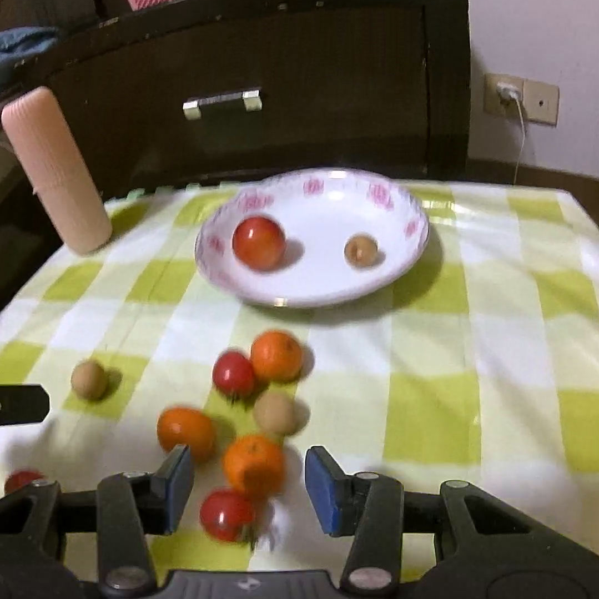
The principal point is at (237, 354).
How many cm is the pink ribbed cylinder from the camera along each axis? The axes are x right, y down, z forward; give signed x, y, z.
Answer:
[-18.7, -18.4, 35.0]
